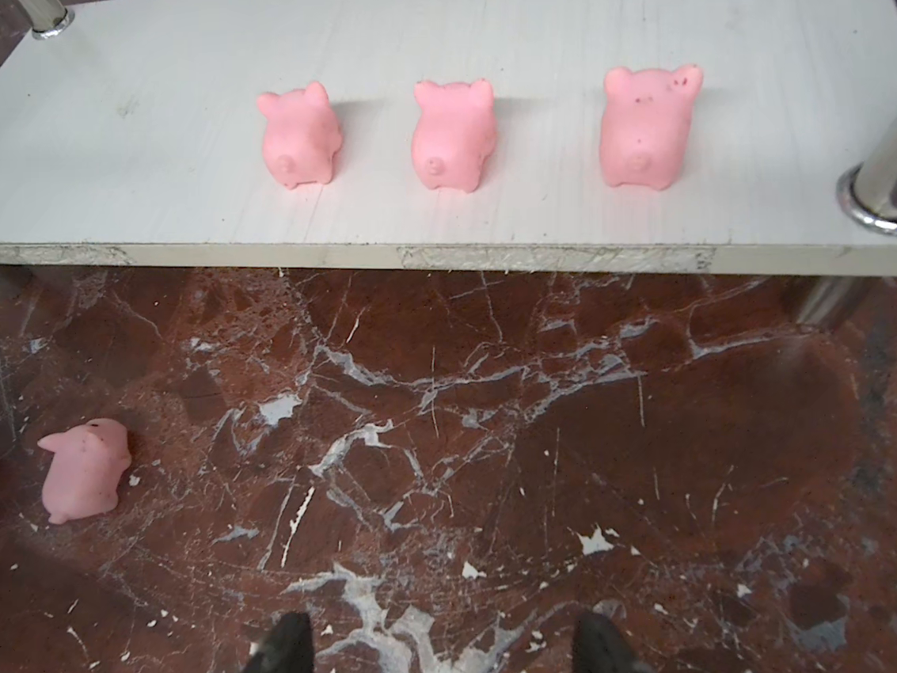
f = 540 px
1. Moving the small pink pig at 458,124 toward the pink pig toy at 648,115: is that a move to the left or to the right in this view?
right
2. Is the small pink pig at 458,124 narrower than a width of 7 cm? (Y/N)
Y
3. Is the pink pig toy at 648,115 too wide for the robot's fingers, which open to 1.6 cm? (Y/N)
Y
